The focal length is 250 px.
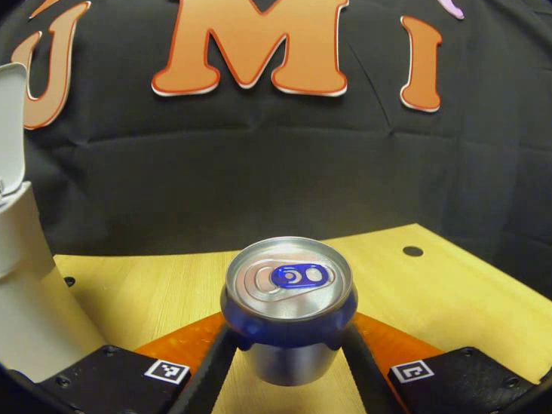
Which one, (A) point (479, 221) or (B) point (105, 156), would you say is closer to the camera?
(B) point (105, 156)

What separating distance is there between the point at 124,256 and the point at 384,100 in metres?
0.756

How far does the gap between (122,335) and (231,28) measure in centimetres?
63.2

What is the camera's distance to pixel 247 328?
0.088 m

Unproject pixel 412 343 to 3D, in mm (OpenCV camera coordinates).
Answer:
(62, 73, 82)

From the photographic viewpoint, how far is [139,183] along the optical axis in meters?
0.445

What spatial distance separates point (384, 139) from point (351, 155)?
0.313 feet

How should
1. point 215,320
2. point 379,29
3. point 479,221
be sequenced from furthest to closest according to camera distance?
point 479,221, point 379,29, point 215,320

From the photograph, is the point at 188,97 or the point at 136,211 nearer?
the point at 188,97

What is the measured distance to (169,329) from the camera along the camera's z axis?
0.324 meters

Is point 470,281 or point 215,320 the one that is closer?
point 215,320

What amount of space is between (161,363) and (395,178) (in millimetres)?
614

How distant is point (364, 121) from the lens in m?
0.459

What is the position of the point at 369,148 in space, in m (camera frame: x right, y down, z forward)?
(0.207, -0.148, 0.493)

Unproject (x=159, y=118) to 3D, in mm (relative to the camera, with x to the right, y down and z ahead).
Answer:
(-220, -184, 386)

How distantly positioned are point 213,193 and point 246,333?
1.406 feet

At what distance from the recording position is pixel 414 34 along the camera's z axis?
35.5cm

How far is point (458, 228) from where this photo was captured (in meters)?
0.688

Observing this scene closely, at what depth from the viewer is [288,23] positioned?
323 mm

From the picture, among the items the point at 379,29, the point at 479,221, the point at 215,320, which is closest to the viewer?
the point at 215,320

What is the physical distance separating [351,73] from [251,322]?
501 mm

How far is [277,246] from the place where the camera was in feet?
0.370

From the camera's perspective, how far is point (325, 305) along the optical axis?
8.7 centimetres
